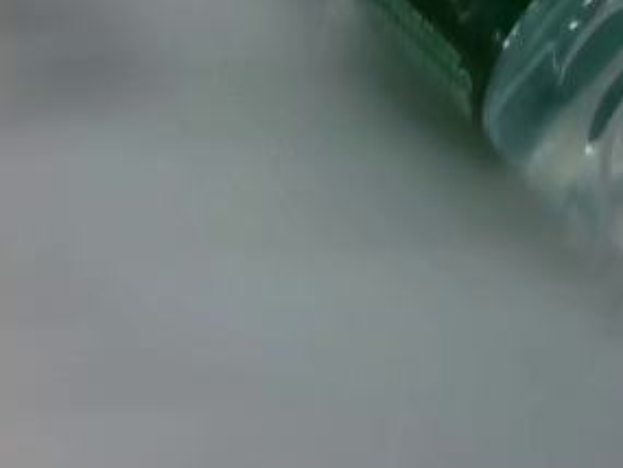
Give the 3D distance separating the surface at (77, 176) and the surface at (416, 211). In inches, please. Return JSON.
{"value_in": 2.6}
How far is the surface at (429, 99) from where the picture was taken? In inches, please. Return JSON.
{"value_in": 10.9}
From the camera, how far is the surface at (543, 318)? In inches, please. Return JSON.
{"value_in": 9.8}
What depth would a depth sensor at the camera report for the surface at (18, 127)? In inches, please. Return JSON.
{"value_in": 10.7}
